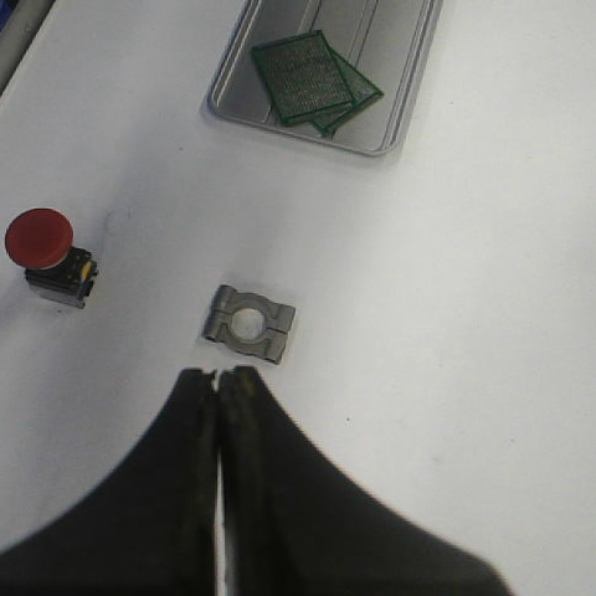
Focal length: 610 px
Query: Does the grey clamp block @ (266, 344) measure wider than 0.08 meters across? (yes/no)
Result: No.
